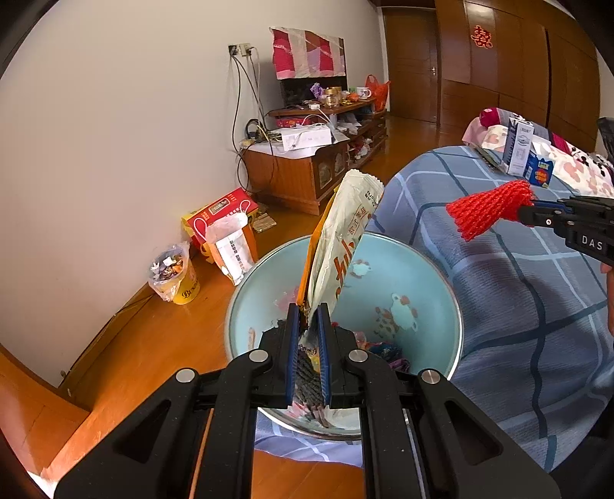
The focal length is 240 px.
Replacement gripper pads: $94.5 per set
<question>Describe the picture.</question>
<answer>A gripper holds a white and orange wrapper over a round, light blue container beside a bed with a blue plaid cover, with a second gripper holding something red and a wooden cabinet in the background.</answer>
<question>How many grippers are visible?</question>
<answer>There are two grippers visible.</answer>
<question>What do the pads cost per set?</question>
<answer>The pads cost $94.5 per set.</answer>
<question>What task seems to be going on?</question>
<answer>A gripper seems to be putting a wrapper into a round bin or basin.</answer>
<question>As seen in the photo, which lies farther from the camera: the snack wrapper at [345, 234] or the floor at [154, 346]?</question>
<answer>the floor</answer>
